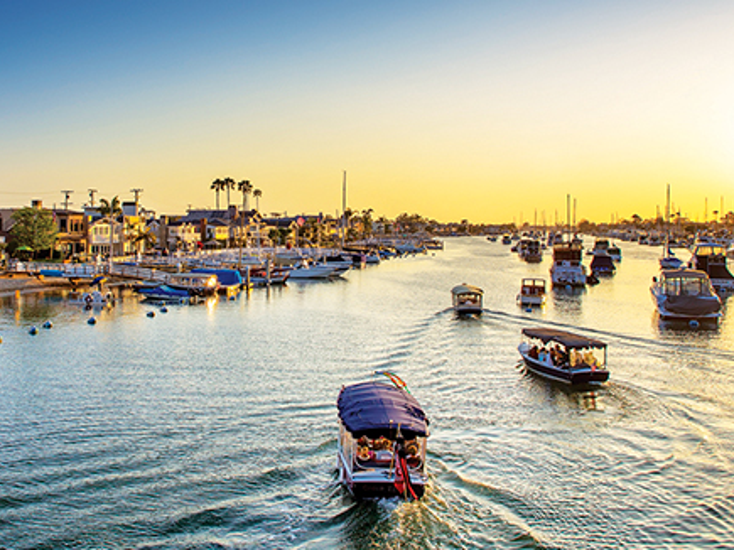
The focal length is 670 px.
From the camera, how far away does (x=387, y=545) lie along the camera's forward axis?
1748cm

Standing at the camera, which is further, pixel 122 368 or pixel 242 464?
pixel 122 368

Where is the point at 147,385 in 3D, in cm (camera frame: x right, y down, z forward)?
(-1120, 566, 3288)

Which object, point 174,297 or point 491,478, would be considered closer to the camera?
point 491,478

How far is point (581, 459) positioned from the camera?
80.8 feet

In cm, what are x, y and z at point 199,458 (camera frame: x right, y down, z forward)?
(-580, 636, 2254)

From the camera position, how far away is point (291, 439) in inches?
982

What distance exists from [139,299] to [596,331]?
157ft

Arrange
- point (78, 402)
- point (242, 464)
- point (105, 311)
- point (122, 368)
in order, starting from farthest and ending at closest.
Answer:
point (105, 311) > point (122, 368) > point (78, 402) > point (242, 464)

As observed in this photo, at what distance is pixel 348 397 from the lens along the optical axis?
73.5 feet

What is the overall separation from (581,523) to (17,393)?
2495cm

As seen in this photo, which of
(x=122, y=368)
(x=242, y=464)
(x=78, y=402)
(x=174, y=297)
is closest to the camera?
(x=242, y=464)

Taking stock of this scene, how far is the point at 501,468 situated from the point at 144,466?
39.6 feet

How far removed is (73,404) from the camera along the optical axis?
93.7 ft

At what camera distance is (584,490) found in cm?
2199

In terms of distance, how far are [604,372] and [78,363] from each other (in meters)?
28.7

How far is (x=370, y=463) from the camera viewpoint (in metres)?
19.9

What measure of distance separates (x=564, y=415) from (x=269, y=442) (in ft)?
43.6

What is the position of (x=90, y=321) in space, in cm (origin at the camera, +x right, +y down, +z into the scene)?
(-2337, 394, 5382)

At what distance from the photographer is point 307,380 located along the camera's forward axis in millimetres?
35041

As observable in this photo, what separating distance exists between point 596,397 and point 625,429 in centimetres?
491

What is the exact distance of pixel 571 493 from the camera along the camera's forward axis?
21.7 m

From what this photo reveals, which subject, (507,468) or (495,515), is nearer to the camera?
(495,515)
